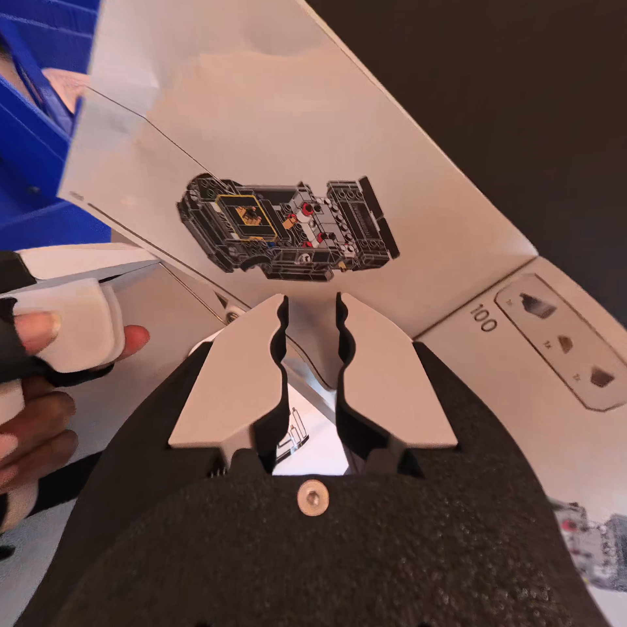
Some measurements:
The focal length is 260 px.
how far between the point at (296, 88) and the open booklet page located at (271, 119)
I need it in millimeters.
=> Straight line: 14 mm.
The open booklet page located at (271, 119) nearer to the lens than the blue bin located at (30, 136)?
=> yes
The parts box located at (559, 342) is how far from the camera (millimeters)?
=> Around 109 mm.
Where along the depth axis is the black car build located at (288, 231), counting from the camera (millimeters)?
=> Estimated at 120 mm.
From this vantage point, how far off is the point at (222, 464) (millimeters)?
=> Maybe 64 mm.
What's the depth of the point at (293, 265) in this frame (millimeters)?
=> Its depth is about 128 mm.
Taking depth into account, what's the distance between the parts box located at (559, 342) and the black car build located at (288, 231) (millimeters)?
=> Around 124 mm.
